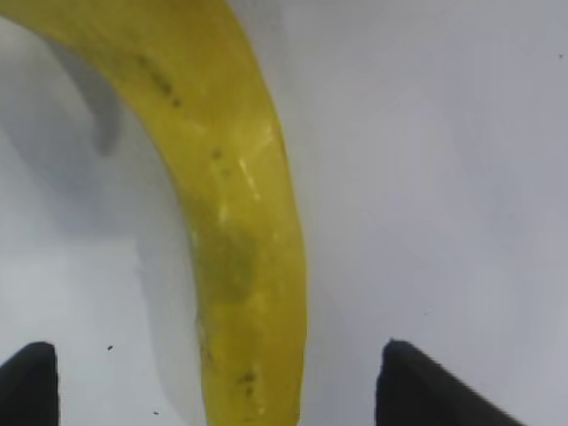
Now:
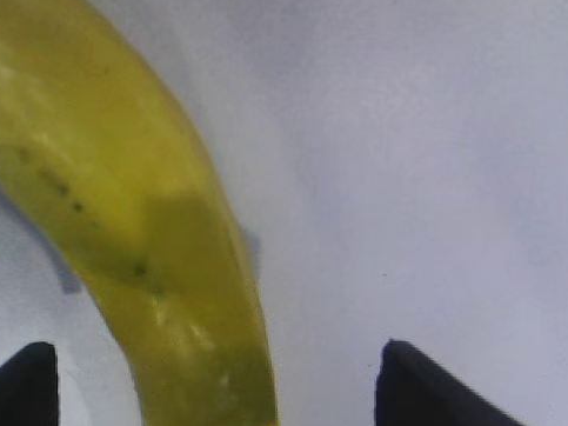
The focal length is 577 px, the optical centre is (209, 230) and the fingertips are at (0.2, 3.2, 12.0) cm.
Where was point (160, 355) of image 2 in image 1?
[219, 223]
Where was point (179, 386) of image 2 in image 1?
[233, 252]
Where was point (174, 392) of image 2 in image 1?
[229, 258]
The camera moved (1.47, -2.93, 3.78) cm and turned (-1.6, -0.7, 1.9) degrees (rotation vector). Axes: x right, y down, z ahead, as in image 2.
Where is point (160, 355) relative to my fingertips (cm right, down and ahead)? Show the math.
In image 1: (219, 223)
Lens distortion: small
Without the rotation = (219, 223) rotated by (1.6, 0.7, -1.9) degrees = (226, 206)
Parallax in y = 206 - 355 = -149 px
Pixels from centre = 206 - 230 = -24 px
Depth = (focal length * move down - pixels from centre * move ahead) / parallax = (577 * (-2.93) - (-24) * 3.78) / (-149) = (-1690.61 - (-90.72)) / (-149) = -1599.89 / (-149) = 10.7 cm
Right of the camera = (x - centre x) * depth / focal length = (160 - 209) * 10.7 / 577 = -0.9 cm
Down from the camera = (y - centre y) * depth / focal length = (355 - 230) * 10.7 / 577 = 2.3 cm
Offset = (right, down, depth) - fingertips = (-0.9, 2.3, 10.7) - (0.2, 3.2, 12.0) = (-1.1, -0.9, -1.3) cm
Is that point where the fingertips would close? maybe
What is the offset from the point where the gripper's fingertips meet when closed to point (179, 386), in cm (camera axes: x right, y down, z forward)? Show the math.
In image 1: (233, 252)
Lens distortion: small
Without the rotation = (233, 252) rotated by (1.6, 0.7, -1.9) degrees = (240, 235)
Parallax in y = 235 - 386 = -151 px
Pixels from centre = 235 - 230 = 5 px
Depth = (focal length * move down - pixels from centre * move ahead) / parallax = (577 * (-2.93) - 5 * 3.78) / (-151) = (-1690.61 - 18.9) / (-151) = -1709.51 / (-151) = 11.3 cm
Right of the camera = (x - centre x) * depth / focal length = (179 - 209) * 11.3 / 577 = -0.6 cm
Down from the camera = (y - centre y) * depth / focal length = (386 - 230) * 11.3 / 577 = 3.1 cm
Offset = (right, down, depth) - fingertips = (-0.6, 3.1, 11.3) - (0.2, 3.2, 12.0) = (-0.8, -0.1, -0.7) cm
Is that point where the fingertips would close? yes
